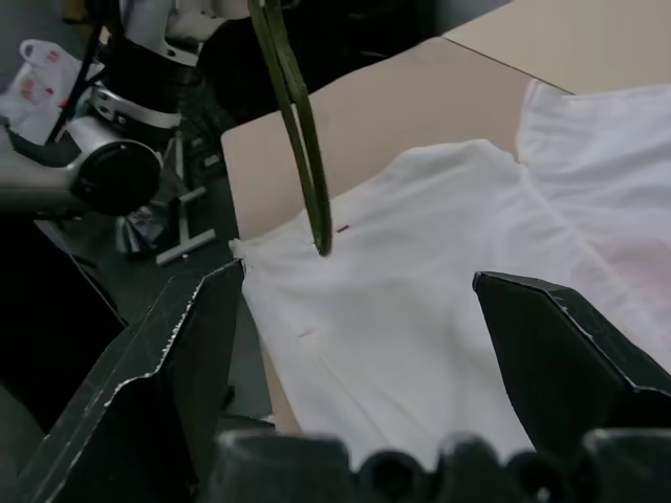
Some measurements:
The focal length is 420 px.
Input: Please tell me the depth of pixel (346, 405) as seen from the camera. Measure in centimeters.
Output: Close to 25.8 cm.
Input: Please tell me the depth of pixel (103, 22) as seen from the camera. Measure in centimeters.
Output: Close to 29.0 cm.
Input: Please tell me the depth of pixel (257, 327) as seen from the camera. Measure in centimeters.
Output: Close to 33.9 cm.
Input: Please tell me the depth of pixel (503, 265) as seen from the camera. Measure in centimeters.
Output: Close to 28.7 cm.
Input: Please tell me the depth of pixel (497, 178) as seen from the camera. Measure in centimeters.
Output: Close to 35.2 cm.
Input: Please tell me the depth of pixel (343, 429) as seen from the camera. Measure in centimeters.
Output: Close to 24.7 cm.
